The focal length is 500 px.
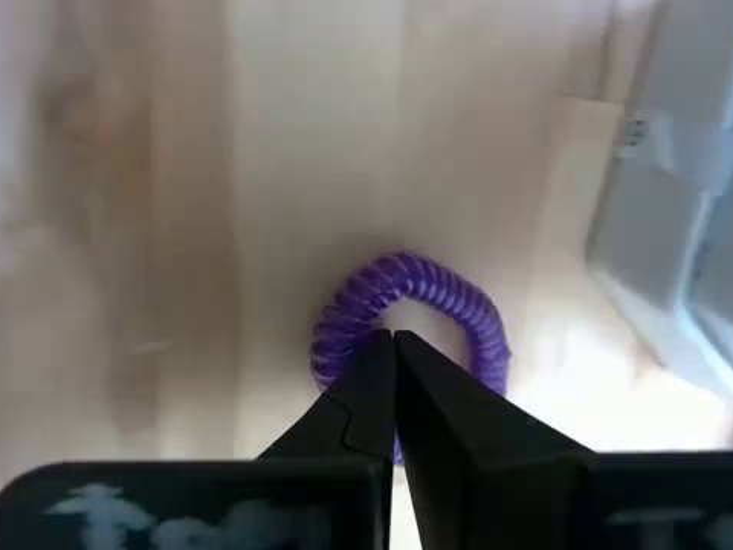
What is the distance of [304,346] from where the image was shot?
4.04 inches

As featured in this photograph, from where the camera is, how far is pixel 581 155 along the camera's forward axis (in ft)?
0.40

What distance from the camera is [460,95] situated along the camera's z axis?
0.340 feet

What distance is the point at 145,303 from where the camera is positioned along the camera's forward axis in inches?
3.41

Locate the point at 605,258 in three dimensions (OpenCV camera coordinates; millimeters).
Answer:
(60, -4, 127)

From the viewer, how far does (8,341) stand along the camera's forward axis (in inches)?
3.09

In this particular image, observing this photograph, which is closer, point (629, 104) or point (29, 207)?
point (29, 207)

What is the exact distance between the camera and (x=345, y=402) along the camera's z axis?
71 millimetres

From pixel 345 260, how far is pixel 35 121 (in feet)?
0.19

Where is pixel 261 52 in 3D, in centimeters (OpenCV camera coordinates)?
(-1.8, -3.8, 8.4)

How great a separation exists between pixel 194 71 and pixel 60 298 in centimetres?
4.4

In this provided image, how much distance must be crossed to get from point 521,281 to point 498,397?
0.187 feet

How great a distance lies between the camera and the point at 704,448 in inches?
7.46

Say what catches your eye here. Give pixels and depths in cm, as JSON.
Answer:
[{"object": "purple spring keychain", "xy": [413, 324], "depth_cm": 11.3}]

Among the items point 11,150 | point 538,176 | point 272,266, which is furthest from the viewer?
point 538,176

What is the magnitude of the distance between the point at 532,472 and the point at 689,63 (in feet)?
0.35

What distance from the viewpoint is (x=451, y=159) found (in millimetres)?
107

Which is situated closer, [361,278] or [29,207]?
[29,207]
